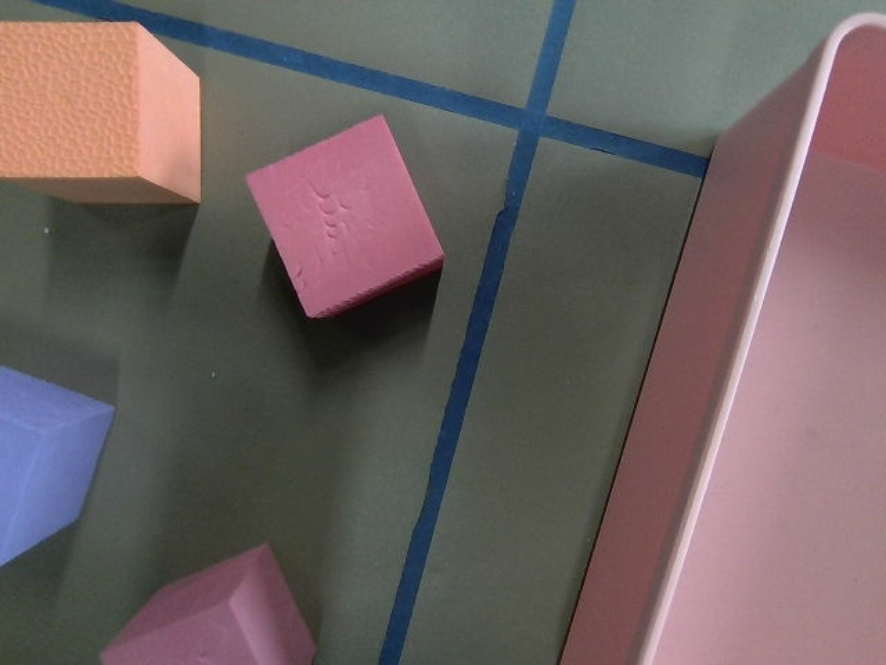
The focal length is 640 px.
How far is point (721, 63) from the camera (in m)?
0.29
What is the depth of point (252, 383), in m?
0.30
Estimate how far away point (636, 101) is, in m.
0.29
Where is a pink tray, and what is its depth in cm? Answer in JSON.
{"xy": [739, 553], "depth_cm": 30.6}
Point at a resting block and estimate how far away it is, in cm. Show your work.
Pixel: (339, 204)
Edge pixels: (314, 145), (379, 292)
Apparent size = √((379 - 314)² + (292 - 145)²) = 161 px
Actual size ≈ 6.0 cm
Distance = focal length × actual size / apparent size = 640 × 6.0 / 161 = 23.9 cm
